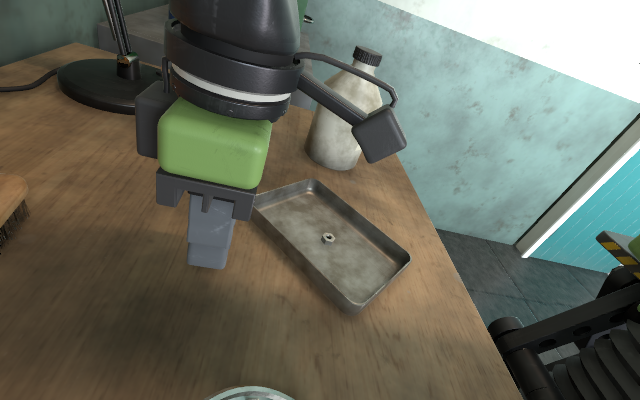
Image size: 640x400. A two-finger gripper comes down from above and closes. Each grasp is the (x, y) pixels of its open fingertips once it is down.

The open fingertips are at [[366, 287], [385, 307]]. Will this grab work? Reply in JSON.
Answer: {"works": true}

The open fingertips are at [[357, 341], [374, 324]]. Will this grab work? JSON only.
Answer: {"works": false, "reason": "misses"}

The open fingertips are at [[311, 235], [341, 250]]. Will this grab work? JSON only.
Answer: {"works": true}

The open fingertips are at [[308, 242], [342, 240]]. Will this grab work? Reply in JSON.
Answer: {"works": true}

